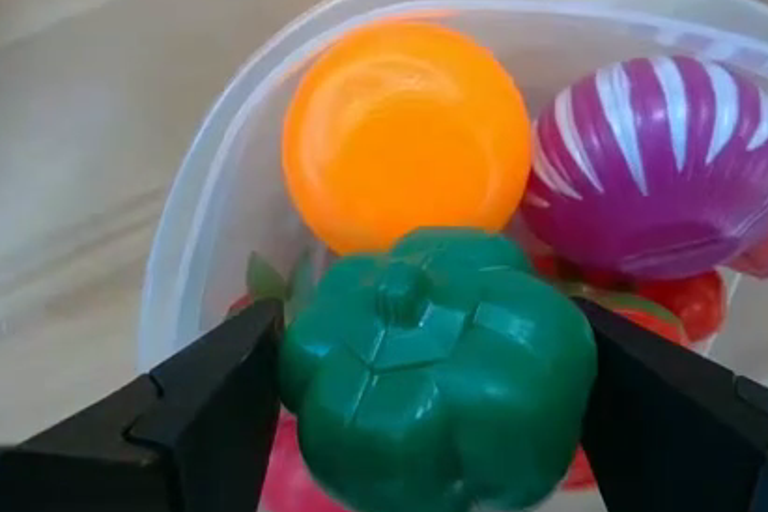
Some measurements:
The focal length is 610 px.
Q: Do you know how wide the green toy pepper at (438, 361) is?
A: 0.044 meters
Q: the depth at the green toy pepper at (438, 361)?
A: 0.079 meters
